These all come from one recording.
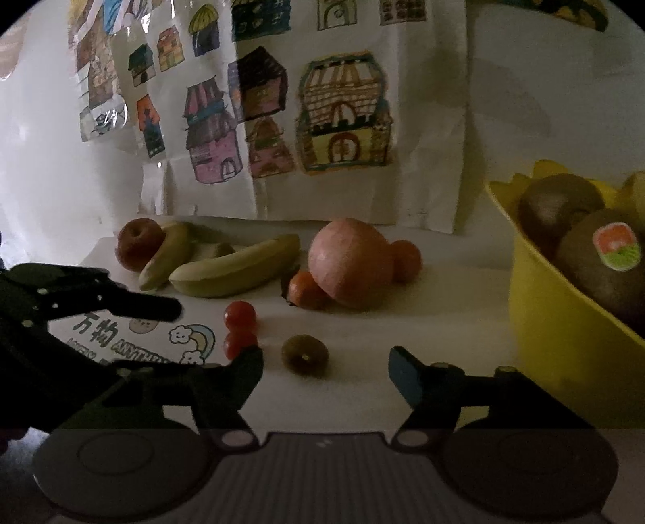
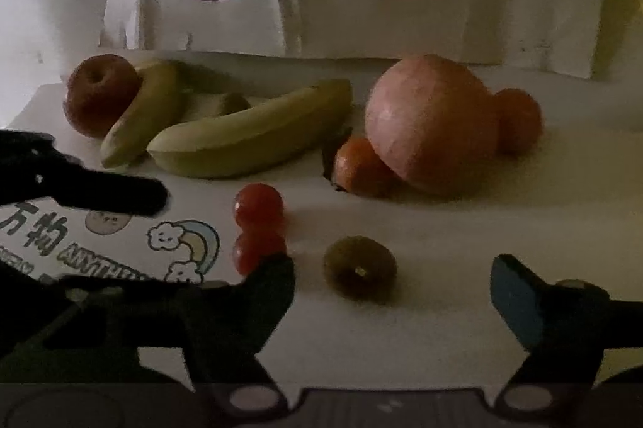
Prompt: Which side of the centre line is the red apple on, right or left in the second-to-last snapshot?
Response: left

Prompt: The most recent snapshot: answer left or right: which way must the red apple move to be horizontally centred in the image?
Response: right

